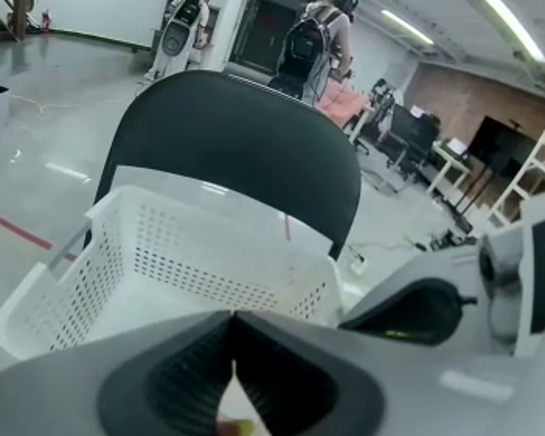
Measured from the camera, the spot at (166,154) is 35 cm away.
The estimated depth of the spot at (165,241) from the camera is 35 cm.
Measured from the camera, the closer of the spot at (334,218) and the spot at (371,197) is the spot at (334,218).
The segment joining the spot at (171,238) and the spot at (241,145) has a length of 19 cm.
